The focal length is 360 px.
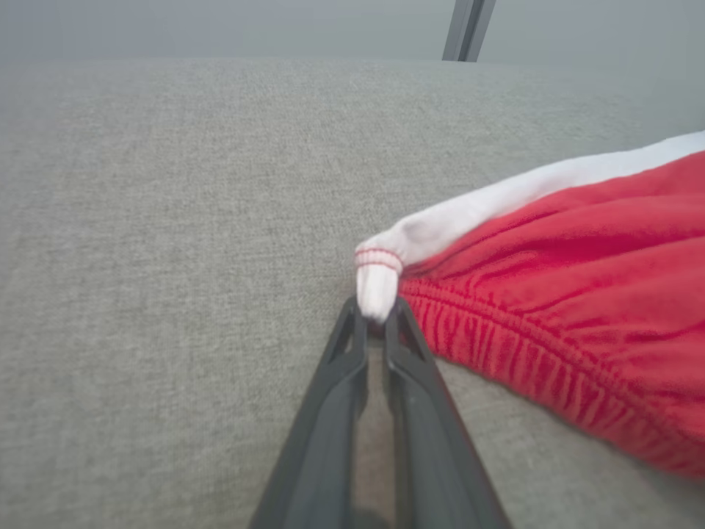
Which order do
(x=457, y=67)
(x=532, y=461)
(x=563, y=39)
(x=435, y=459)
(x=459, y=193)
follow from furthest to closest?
(x=563, y=39)
(x=457, y=67)
(x=459, y=193)
(x=532, y=461)
(x=435, y=459)

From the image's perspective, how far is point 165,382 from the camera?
0.285 feet

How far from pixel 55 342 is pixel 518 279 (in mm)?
127

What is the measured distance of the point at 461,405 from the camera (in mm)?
87

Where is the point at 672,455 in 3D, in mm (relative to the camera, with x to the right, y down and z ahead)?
(79, 48, 78)

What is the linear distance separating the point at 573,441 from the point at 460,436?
4.6 cm

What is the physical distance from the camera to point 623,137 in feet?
0.636

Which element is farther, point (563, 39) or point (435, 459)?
point (563, 39)

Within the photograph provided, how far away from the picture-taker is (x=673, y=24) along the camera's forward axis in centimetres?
56.8

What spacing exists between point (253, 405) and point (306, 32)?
54.0 centimetres

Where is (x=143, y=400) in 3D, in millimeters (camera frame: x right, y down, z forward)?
(-47, 31, 84)

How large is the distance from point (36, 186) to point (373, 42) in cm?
51.0

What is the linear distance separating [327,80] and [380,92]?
32mm

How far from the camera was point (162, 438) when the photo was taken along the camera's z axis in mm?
79

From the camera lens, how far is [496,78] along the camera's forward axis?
241mm

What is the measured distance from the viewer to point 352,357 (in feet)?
0.258

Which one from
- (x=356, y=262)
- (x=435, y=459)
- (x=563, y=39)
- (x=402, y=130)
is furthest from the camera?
(x=563, y=39)

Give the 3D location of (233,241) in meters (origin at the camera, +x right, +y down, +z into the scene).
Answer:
(-0.037, -0.007, 0.117)

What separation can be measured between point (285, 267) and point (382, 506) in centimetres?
6.9

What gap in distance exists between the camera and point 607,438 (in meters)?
0.084

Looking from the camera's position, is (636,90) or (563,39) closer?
(636,90)

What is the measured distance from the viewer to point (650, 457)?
80mm

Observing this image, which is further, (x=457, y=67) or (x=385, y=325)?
(x=457, y=67)
